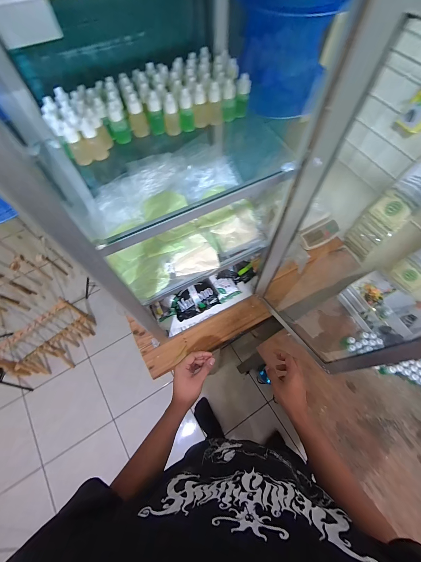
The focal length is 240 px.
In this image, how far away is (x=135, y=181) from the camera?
488 millimetres

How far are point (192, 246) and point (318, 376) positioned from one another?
585 mm

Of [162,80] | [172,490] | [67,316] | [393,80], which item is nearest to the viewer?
[172,490]

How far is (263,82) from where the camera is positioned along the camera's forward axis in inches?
15.76

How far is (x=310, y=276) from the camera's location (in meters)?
0.799

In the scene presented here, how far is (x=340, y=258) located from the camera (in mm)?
794

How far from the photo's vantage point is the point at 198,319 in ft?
2.280

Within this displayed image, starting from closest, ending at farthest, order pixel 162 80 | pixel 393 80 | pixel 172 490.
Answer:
pixel 172 490 < pixel 162 80 < pixel 393 80

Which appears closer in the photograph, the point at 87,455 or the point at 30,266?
the point at 30,266

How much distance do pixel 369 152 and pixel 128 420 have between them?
1.621m

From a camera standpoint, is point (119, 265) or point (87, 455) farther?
point (87, 455)

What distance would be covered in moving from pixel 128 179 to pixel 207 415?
1264 mm

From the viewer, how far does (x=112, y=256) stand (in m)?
0.495

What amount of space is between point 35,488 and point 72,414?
0.343 m

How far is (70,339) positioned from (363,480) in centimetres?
154.6

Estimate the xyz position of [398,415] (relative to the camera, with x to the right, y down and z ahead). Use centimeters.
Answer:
(56.2, 40.3, 70.5)

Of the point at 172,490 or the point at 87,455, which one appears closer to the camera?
the point at 172,490

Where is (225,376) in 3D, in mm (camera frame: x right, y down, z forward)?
(121, 777, 1923)

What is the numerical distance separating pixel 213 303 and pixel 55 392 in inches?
51.46

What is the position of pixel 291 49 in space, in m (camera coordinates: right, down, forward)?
(0.140, -0.400, 0.406)

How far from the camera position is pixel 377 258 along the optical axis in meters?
0.760

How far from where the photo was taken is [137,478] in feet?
1.385

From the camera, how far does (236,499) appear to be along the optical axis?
0.283m
